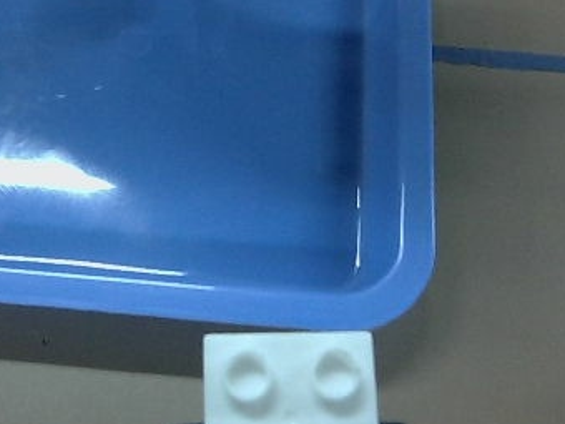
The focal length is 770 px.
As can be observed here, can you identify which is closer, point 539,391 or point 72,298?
point 72,298

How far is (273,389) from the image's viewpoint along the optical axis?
14.1 cm

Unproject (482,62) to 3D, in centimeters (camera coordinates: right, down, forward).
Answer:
(9.4, -7.0, 36.9)

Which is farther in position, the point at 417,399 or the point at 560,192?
the point at 560,192

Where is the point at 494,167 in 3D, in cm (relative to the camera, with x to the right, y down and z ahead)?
(9.3, -2.0, 34.7)

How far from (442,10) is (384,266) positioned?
0.490 feet

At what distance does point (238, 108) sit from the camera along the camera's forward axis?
13.78 inches

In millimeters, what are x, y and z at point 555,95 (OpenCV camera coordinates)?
(125, -54, 364)

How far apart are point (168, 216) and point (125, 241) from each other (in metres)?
0.021

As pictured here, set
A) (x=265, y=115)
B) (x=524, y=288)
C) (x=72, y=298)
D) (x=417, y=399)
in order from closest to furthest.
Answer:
(x=72, y=298)
(x=417, y=399)
(x=524, y=288)
(x=265, y=115)

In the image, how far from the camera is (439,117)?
1.169 feet

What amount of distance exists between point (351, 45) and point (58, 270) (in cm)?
17.0

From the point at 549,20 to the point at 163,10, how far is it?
186mm

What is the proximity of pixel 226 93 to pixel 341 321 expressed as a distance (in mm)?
126

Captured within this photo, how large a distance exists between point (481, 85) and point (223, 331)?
0.166 meters

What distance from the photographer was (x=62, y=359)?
300 millimetres

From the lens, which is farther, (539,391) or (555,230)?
(555,230)

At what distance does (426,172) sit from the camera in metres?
0.310

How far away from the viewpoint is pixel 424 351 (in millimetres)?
312

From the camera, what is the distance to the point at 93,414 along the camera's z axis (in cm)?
29.3

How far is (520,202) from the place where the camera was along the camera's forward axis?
1.120 ft

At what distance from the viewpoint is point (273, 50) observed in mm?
364

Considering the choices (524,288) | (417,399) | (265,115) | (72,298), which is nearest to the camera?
(72,298)
